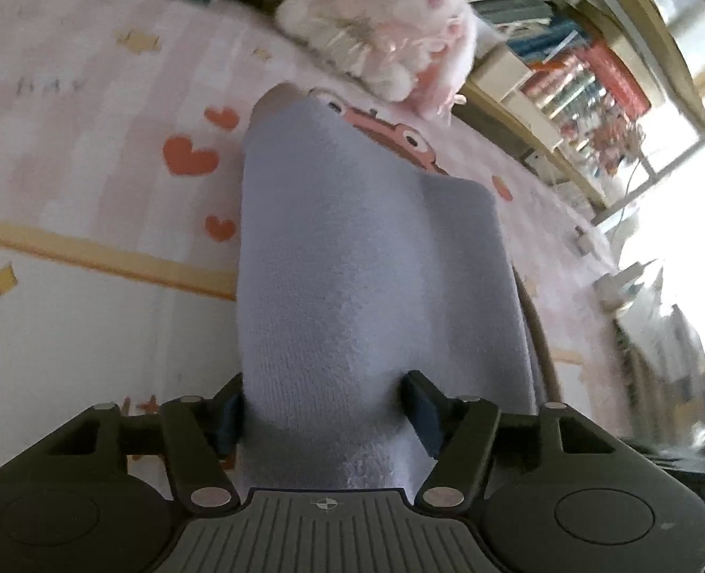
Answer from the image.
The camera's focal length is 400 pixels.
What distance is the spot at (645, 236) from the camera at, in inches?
34.7 inches
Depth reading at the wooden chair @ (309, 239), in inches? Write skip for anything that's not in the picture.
skip
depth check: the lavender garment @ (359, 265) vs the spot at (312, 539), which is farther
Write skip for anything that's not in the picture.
the lavender garment @ (359, 265)
